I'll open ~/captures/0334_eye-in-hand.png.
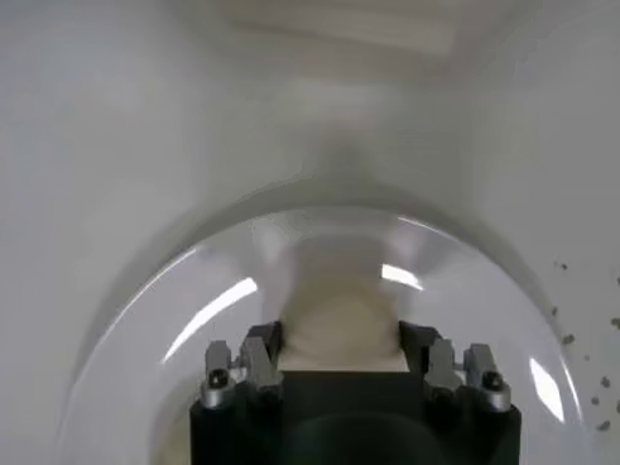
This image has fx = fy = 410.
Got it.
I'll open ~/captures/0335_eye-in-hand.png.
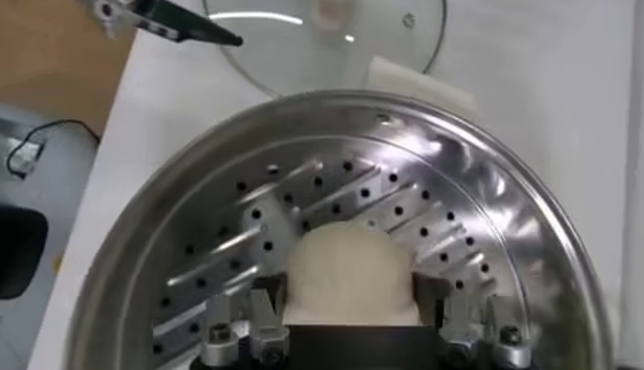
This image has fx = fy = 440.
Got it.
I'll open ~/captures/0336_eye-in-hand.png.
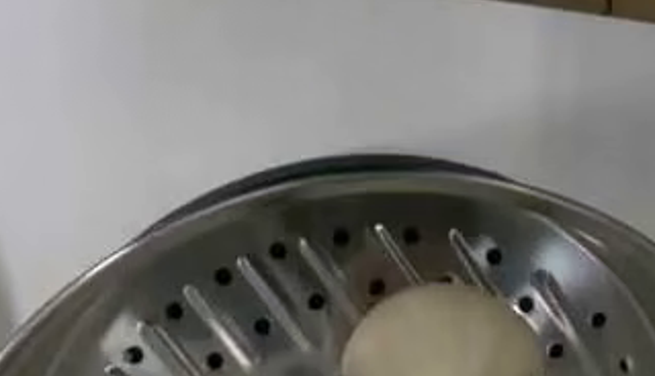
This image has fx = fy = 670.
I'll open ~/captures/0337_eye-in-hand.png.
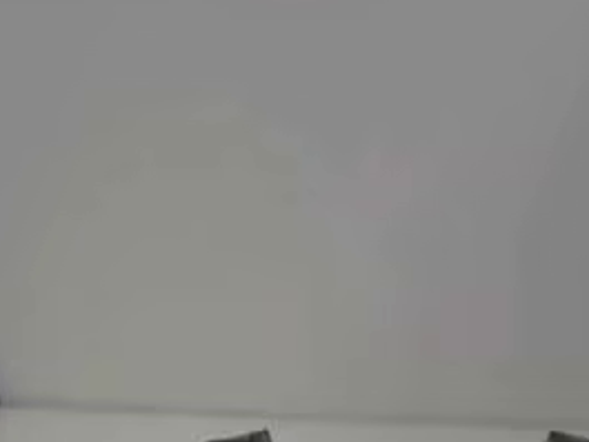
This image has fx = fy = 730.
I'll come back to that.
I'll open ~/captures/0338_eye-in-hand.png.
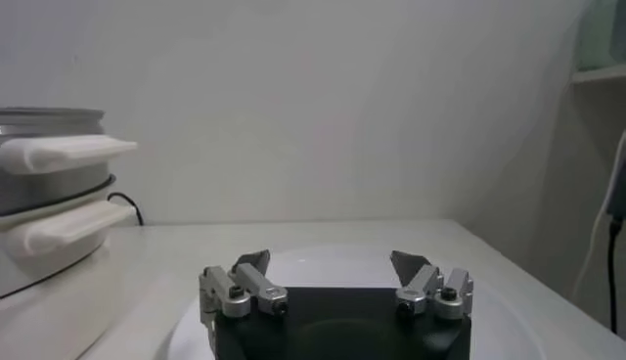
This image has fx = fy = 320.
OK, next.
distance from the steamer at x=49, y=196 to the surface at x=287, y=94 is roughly 42.1 cm
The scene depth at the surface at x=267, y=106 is 60.5 cm.
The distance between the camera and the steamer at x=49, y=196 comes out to 25.3 cm.
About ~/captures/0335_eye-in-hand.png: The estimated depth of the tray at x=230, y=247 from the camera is 29.4 cm.
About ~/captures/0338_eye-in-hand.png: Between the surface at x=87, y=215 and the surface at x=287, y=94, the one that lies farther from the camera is the surface at x=287, y=94.
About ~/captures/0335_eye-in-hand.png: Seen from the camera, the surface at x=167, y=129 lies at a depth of 45.5 cm.
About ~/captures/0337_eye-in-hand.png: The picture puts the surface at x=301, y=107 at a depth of 56.7 cm.
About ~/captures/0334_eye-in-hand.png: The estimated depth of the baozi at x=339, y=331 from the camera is 22.6 cm.
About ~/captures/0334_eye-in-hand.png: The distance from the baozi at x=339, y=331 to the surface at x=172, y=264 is 10.2 cm.
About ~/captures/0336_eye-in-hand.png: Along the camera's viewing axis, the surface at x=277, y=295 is 26.0 cm out.
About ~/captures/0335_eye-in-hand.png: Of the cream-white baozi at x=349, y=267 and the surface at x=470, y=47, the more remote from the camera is the surface at x=470, y=47.
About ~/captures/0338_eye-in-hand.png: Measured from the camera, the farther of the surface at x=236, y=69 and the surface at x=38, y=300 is the surface at x=236, y=69.
